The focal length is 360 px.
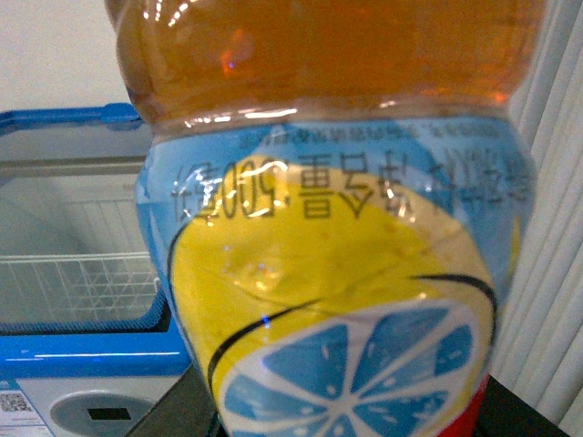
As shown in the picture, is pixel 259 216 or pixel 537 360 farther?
pixel 537 360

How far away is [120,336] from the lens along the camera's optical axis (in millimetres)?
325

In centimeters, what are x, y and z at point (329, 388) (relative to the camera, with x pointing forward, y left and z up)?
(6.5, -0.7, -3.0)

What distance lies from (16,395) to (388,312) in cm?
40.1

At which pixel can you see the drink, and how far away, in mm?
[337,272], 79 mm

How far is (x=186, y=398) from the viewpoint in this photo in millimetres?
69

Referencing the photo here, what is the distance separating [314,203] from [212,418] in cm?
5.0

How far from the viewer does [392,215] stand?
0.089m

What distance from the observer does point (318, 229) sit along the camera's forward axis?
0.276ft

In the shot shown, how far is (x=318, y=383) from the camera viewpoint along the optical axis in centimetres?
6.5

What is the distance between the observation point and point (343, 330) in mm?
68

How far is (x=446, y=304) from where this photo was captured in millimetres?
75

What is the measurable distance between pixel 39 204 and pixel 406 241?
0.769m

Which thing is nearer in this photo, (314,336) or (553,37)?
(314,336)

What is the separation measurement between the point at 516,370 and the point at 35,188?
86.5cm

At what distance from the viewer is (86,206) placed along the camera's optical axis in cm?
68.4

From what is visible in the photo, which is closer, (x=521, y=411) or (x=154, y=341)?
(x=521, y=411)

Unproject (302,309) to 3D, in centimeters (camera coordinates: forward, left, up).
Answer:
(7.2, -0.2, -1.7)
